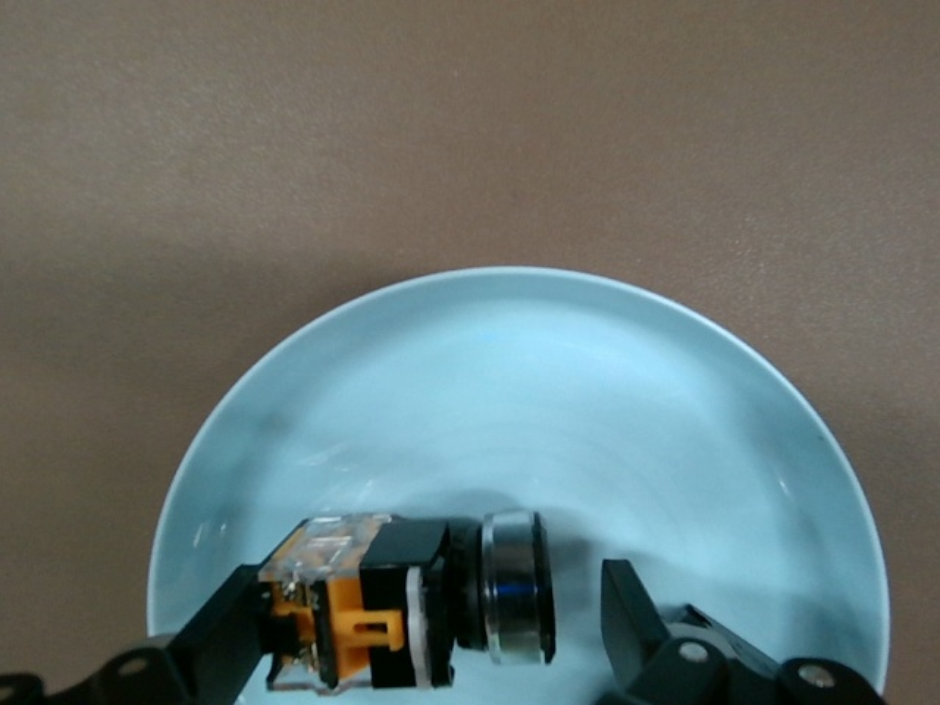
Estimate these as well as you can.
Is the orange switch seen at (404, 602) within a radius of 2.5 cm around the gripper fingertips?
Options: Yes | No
No

